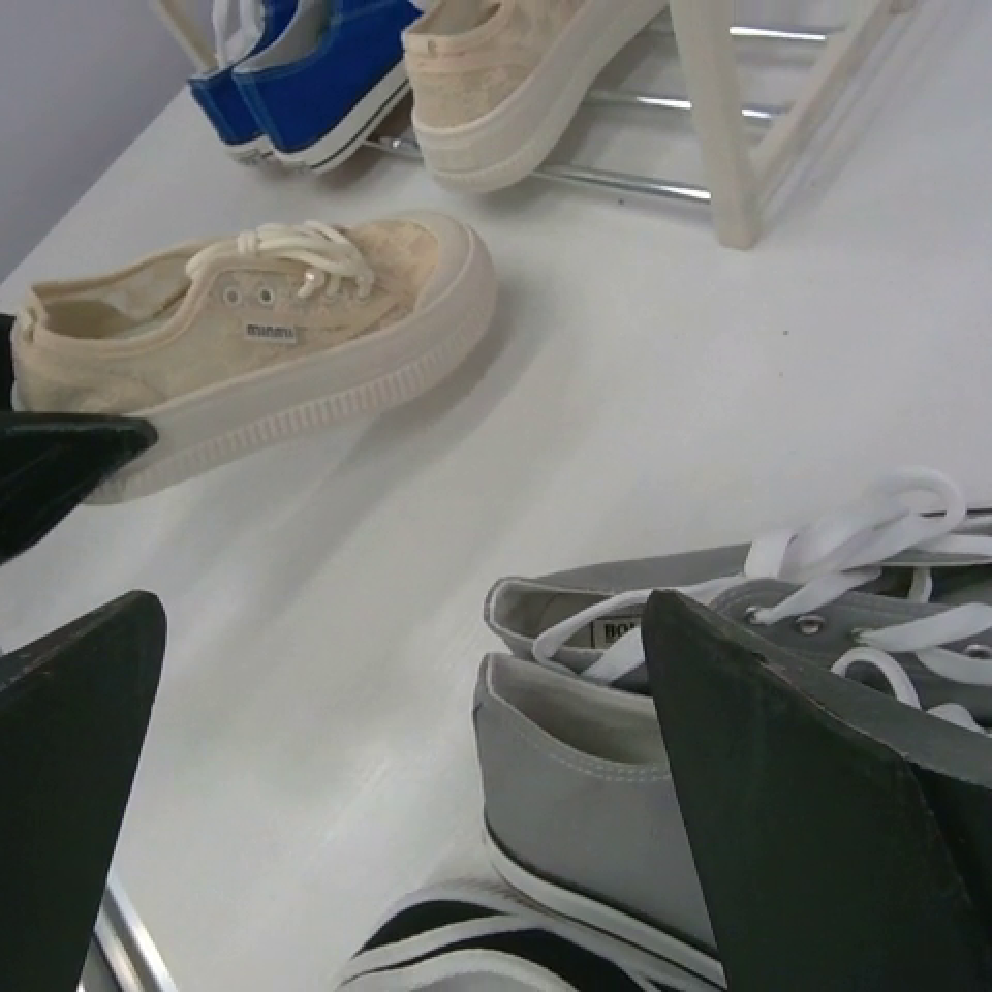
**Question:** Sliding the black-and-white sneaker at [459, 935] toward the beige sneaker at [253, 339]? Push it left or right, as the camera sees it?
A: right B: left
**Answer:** B

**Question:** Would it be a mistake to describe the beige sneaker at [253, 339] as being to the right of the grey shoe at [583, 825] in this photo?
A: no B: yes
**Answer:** B

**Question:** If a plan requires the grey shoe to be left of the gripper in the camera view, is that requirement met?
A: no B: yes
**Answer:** A

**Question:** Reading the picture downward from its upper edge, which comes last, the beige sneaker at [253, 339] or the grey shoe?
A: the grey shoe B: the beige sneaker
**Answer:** A

